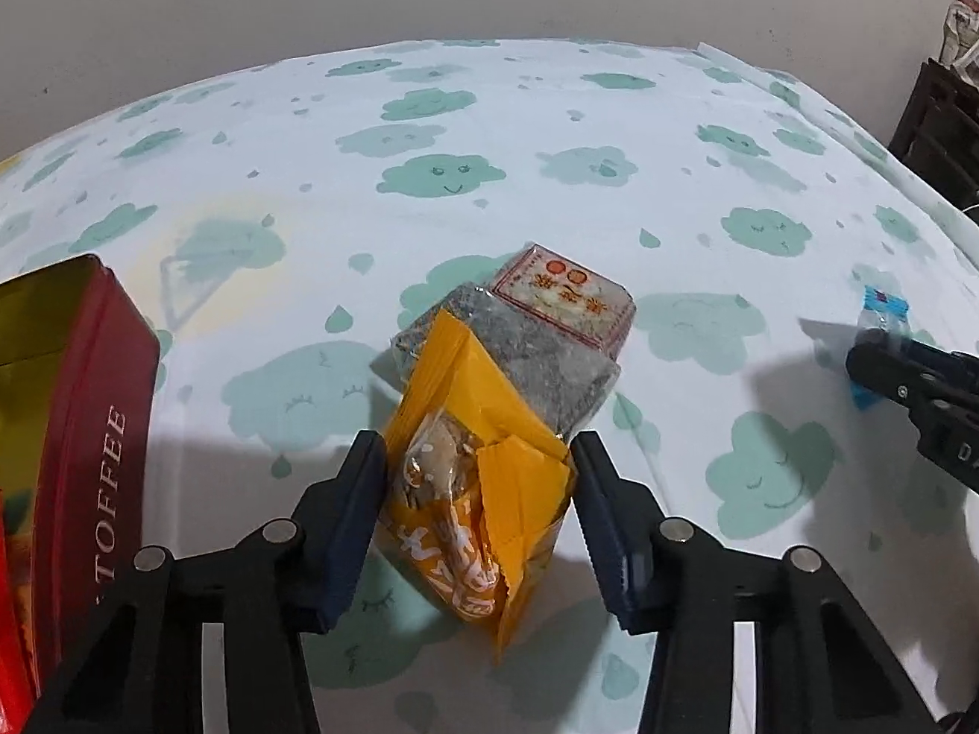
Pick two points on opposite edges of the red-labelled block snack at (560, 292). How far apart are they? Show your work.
Physical span ≈ 4.9 cm
Edges: (508, 264), (629, 330)
Span in pixels = √((629 - 508)² + (330 - 264)²) = 138 px
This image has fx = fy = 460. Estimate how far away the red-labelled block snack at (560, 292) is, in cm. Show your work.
Distance = focal length · physical span / span in pixels = 460 · 4.9 / 138 = 16.3 cm
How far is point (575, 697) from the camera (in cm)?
9.4
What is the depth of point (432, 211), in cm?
22.1
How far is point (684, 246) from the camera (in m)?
0.213
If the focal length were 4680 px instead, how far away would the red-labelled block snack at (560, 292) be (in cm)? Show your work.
Distance = focal length · physical span / span in pixels = 4680 · 4.9 / 138 = 166.2 cm
